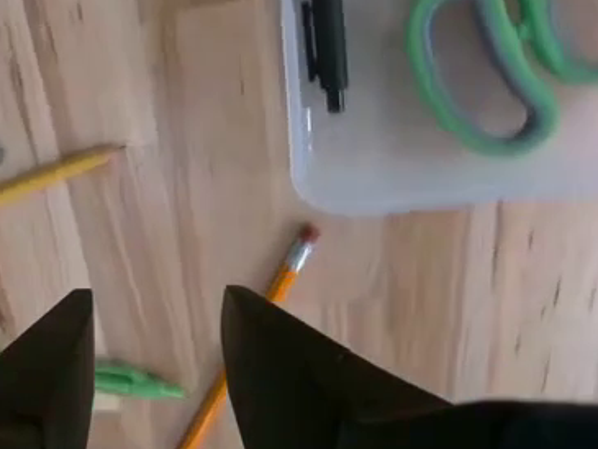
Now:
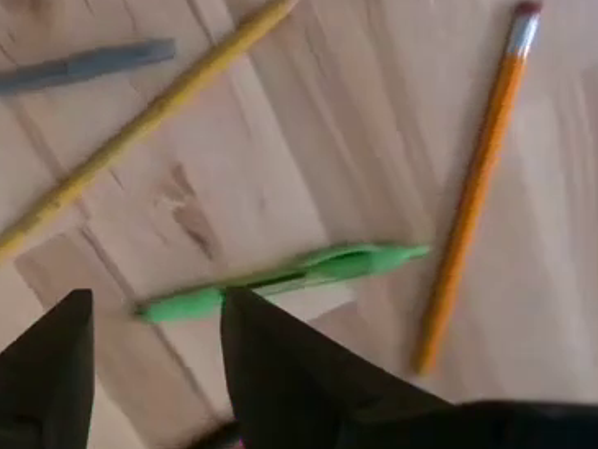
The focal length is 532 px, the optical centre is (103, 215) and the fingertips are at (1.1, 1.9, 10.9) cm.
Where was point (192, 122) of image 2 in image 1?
[8, 219]
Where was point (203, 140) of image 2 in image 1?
[15, 236]
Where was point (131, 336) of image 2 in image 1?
out of view
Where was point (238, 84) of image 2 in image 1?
[52, 203]
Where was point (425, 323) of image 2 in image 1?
out of view
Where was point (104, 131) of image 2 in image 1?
out of view
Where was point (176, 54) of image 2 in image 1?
[4, 162]
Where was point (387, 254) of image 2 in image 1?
[148, 386]
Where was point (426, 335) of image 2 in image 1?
out of view
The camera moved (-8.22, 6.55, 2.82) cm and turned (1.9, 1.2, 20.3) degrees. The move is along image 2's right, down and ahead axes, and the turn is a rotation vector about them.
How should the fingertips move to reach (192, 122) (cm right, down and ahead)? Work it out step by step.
Match in image 1: (8, 219)
Lens distortion: small
With the camera's turn undone = (8, 219) rotated by (-1.9, -1.2, -20.3) degrees = (7, 271)
Parallax in x = 7 - 192 = -185 px
Pixels from centre = 7 - 103 = -96 px
Depth = (focal length · move right - pixels from centre · move ahead) / parallax = (532 · (-8.22) - (-96) · 2.82) / (-185) = (-4373.04 - (-270.72)) / (-185) = -4102.32 / (-185) = 22.2 cm
Right of the camera = (x - centre x) · depth / focal length = (192 - 103) · 22.2 / 532 = 3.7 cm
Down from the camera = (y - centre y) · depth / focal length = (122 - 215) · 22.2 / 532 = -3.9 cm
From the fingertips = (right, down, depth) - fingertips = (3.7, -3.9, 22.2) - (1.1, 1.9, 10.9) = (2.6, -5.8, 11.3) cm
Between the fingers? no
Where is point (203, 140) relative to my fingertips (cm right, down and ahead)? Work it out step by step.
Match in image 1: (15, 236)
Lens distortion: small
With the camera's turn undone = (15, 236) rotated by (-1.9, -1.2, -20.3) degrees = (19, 285)
Parallax in x = 19 - 203 = -184 px
Pixels from centre = 19 - 103 = -84 px
Depth = (focal length · move right - pixels from centre · move ahead) / parallax = (532 · (-8.22) - (-84) · 2.82) / (-184) = (-4373.04 - (-236.88)) / (-184) = -4136.16 / (-184) = 22.5 cm
Right of the camera = (x - centre x) · depth / focal length = (203 - 103) · 22.5 / 532 = 4.2 cm
Down from the camera = (y - centre y) · depth / focal length = (140 - 215) · 22.5 / 532 = -3.2 cm
From the fingertips = (right, down, depth) - fingertips = (4.2, -3.2, 22.5) - (1.1, 1.9, 10.9) = (3.1, -5.1, 11.6) cm
Between the fingers? no
